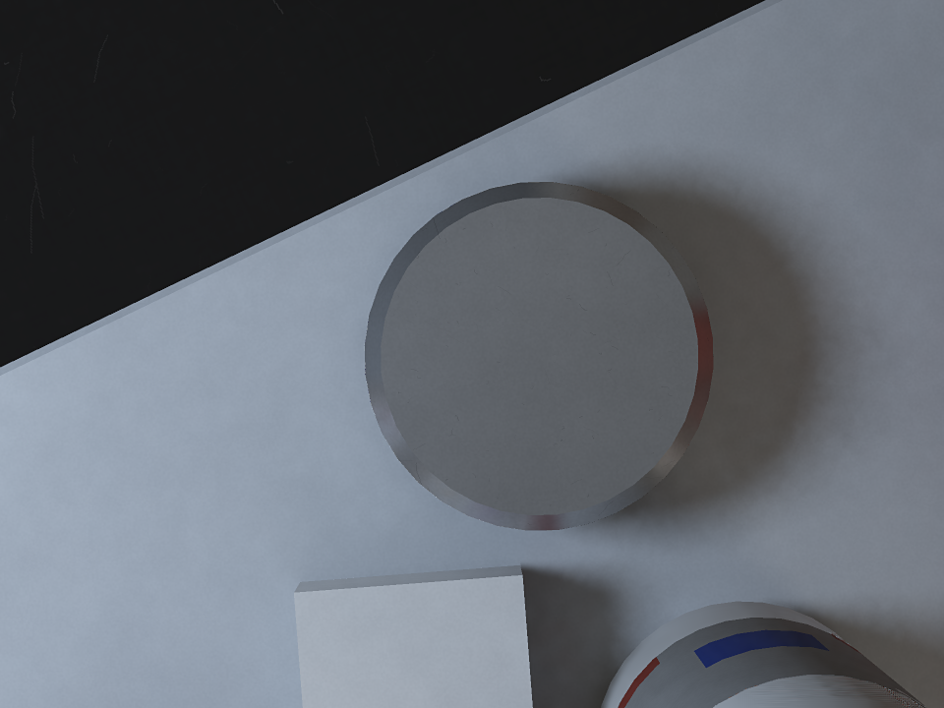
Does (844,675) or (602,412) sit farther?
(602,412)

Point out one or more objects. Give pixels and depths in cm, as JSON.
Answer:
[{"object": "can", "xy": [539, 356], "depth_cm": 68.5}]

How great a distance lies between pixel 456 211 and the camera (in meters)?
0.687

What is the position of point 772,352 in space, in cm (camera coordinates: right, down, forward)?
(7.6, 0.0, 72.0)

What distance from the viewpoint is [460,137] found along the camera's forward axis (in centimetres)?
164.1

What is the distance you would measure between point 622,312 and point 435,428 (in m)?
0.053

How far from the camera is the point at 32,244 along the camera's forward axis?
5.380 feet

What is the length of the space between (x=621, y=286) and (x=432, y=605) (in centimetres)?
9.1

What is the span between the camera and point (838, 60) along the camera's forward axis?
720 mm

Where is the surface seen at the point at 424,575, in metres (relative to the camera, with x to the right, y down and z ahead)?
(-0.012, 0.056, 0.711)

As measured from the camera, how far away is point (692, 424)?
68.8cm

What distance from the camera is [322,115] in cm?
164.0

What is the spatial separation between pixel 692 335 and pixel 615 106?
7.0 centimetres

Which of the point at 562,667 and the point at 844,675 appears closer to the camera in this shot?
the point at 844,675

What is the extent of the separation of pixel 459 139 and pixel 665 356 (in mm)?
965

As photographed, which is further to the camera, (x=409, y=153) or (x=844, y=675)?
(x=409, y=153)

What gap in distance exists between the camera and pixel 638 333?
0.685 m

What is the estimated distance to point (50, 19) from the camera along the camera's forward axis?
163.8 centimetres
